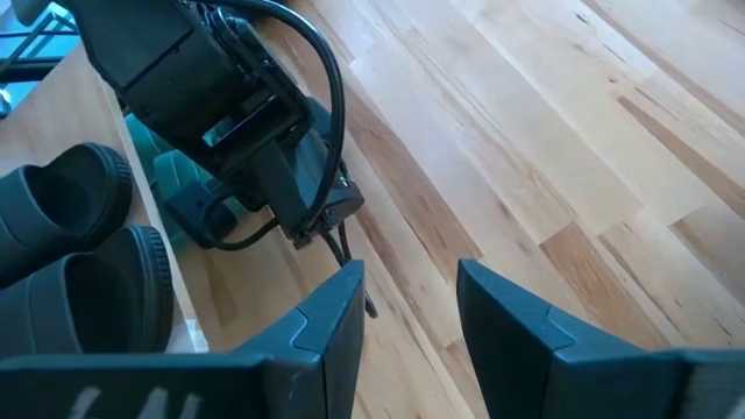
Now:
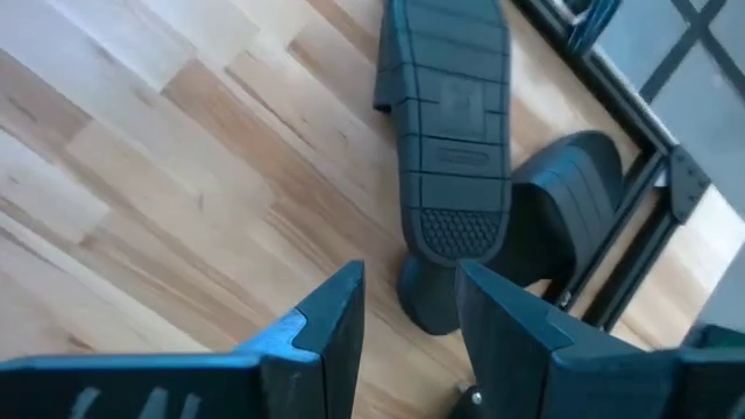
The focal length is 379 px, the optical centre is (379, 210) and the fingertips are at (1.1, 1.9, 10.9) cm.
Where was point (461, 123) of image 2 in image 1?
out of view
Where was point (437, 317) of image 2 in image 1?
out of view
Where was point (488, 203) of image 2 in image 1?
out of view
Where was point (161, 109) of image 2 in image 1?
[536, 259]
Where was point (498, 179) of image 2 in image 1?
out of view
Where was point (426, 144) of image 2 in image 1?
out of view
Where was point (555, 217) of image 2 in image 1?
out of view
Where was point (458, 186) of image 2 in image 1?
out of view
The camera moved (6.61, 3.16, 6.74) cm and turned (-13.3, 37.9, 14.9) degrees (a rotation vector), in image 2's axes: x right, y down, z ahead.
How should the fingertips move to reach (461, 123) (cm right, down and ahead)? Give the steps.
In image 1: out of view, so can't triangulate
Estimated depth ≈ 27.5 cm
Right of the camera = (x - centre x) · depth / focal length = (461 - 379) · 27.5 / 379 = 5.9 cm
Down from the camera = (y - centre y) · depth / focal length = (123 - 210) · 27.5 / 379 = -6.3 cm
From the fingertips = (right, down, depth) - fingertips = (5.9, -6.3, 27.5) - (1.1, 1.9, 10.9) = (4.8, -8.2, 16.6) cm
Would the fingertips close on that exact spot? no
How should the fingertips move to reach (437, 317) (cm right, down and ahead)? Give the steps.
In image 1: out of view, so can't triangulate
Estimated depth ≈ 31.6 cm
Right of the camera = (x - centre x) · depth / focal length = (437 - 379) · 31.6 / 379 = 4.8 cm
Down from the camera = (y - centre y) · depth / focal length = (317 - 210) · 31.6 / 379 = 8.9 cm
From the fingertips = (right, down, depth) - fingertips = (4.8, 8.9, 31.6) - (1.1, 1.9, 10.9) = (3.7, 7.0, 20.7) cm
Would the fingertips close on that exact spot? no
